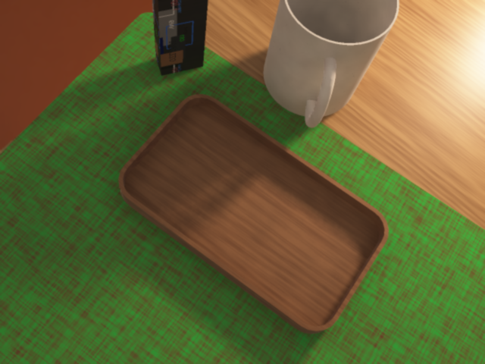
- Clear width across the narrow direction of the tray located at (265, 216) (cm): 11.9
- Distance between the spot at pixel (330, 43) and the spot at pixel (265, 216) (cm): 16.2
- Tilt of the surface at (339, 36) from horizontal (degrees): 90
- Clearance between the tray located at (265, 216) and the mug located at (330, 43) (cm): 2.7
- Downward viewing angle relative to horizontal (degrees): 67
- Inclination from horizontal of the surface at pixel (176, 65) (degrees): 90
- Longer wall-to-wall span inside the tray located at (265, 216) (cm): 21.8
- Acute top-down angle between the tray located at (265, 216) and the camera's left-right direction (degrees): 35
